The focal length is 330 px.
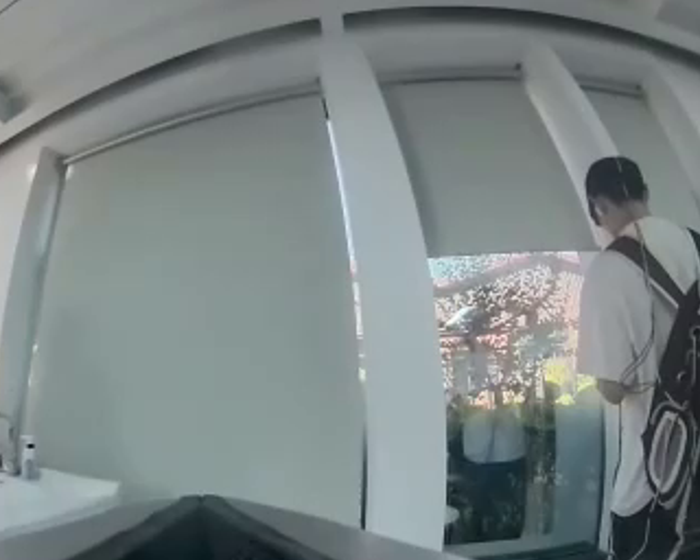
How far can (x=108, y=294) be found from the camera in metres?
1.130

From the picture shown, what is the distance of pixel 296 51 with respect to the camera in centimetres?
137.8

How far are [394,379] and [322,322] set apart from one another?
0.323 meters

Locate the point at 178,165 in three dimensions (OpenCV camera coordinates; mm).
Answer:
(-748, -568, 1371)

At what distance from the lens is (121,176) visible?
135.1cm

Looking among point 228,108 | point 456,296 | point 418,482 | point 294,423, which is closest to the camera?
point 418,482

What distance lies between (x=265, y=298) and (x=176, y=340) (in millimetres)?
379

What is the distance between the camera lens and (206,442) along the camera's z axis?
0.970 metres

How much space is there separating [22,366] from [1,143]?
1402 mm

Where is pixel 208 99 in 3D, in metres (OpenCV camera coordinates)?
(-0.607, -0.908, 1.439)

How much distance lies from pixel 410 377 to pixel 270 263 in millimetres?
628

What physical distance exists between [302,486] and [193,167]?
4.566ft

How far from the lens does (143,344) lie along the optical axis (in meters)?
1.070

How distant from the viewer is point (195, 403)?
1012 mm

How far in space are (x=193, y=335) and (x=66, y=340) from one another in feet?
2.108

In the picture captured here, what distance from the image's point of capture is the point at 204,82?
53.39 inches

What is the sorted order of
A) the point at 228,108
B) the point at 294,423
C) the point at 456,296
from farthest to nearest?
the point at 228,108 > the point at 456,296 > the point at 294,423

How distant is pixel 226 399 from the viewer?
1.030m

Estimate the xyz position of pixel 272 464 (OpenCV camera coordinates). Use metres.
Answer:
(-0.220, 0.610, 0.970)

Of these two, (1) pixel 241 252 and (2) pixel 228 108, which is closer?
(1) pixel 241 252

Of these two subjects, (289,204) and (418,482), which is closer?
(418,482)

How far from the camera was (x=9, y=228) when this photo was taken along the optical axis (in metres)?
1.041
